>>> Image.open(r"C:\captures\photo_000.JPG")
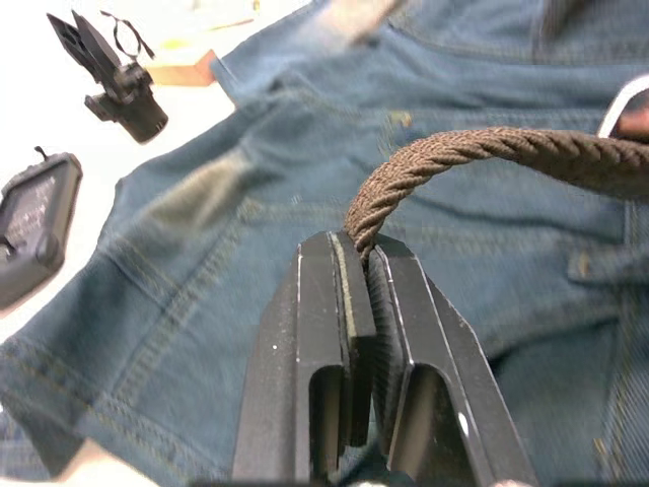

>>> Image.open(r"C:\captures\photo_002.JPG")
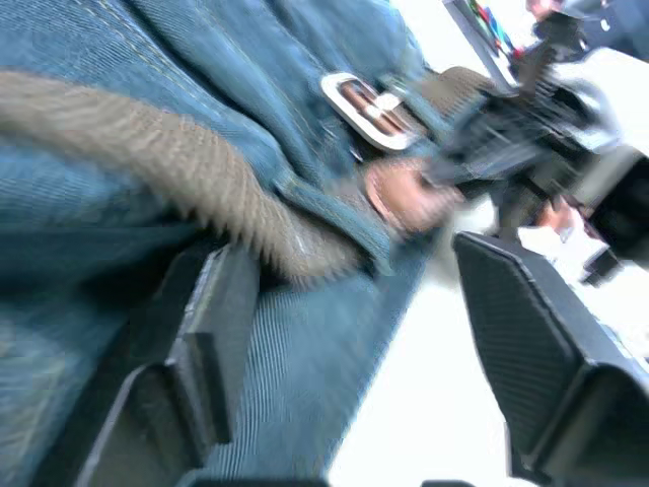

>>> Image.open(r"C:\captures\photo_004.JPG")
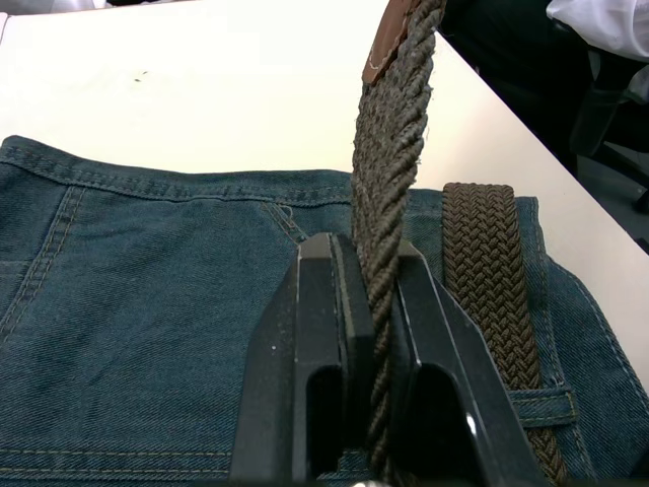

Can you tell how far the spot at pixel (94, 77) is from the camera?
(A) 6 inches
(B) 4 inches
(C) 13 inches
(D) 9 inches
(C) 13 inches
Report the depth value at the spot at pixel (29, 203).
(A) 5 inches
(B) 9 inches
(B) 9 inches
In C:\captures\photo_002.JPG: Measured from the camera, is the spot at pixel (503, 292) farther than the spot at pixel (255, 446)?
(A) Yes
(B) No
(B) No
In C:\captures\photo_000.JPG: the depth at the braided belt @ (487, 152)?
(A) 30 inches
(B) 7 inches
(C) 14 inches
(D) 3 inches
(D) 3 inches
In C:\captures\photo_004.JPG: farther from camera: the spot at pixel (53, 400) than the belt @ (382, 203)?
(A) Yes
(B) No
(A) Yes
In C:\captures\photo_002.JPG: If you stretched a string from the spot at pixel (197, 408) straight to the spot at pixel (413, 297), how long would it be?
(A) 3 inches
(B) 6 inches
(B) 6 inches
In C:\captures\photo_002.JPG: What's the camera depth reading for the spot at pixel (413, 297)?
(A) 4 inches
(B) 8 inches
(B) 8 inches
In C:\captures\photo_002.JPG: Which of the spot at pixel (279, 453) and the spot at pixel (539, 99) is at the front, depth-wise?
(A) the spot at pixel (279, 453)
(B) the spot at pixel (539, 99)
(A) the spot at pixel (279, 453)
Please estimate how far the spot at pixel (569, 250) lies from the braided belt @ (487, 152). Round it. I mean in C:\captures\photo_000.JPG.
4 inches
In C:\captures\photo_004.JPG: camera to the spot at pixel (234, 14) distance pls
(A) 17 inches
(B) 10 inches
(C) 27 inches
(A) 17 inches
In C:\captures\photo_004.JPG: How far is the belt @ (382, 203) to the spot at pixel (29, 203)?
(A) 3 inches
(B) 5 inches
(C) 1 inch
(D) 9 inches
(D) 9 inches
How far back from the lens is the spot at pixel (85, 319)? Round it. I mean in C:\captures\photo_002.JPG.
3 inches
